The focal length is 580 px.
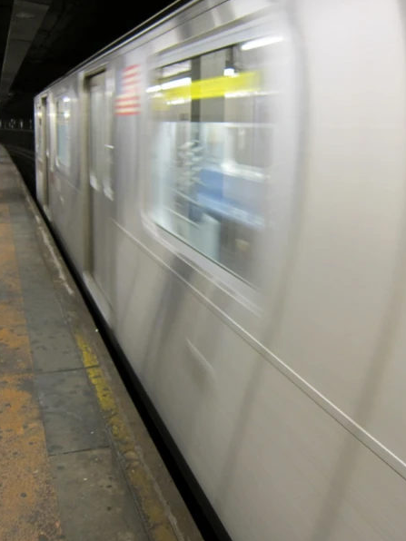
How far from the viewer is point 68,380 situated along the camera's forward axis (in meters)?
3.60

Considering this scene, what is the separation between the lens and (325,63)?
1385 mm

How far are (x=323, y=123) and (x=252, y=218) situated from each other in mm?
535

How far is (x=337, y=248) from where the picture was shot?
4.49ft

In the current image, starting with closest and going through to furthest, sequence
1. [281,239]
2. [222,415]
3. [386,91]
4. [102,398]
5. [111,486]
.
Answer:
[386,91], [281,239], [222,415], [111,486], [102,398]

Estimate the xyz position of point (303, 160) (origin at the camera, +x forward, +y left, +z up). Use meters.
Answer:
(1.50, -0.26, 0.29)

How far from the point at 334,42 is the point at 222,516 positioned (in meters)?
1.68

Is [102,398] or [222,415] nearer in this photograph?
[222,415]

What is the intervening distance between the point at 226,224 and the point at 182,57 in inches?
33.3

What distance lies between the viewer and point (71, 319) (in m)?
4.69

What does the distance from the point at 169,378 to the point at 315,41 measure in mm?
1821

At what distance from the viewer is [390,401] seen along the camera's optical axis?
47.6 inches

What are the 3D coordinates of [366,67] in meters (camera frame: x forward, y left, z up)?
(1.23, -0.36, 0.44)

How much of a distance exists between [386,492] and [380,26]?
99 cm

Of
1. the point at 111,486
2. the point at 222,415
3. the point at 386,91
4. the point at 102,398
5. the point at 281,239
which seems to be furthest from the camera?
the point at 102,398

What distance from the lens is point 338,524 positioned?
4.64 ft

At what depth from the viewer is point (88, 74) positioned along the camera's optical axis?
16.1 feet

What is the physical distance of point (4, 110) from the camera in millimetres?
48022

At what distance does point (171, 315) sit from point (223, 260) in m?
0.64

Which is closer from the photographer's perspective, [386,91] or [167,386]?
[386,91]

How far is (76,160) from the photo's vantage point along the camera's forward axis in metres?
5.76

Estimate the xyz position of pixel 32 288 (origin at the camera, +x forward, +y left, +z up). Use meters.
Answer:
(5.54, 1.63, -0.17)

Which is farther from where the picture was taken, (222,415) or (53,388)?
(53,388)
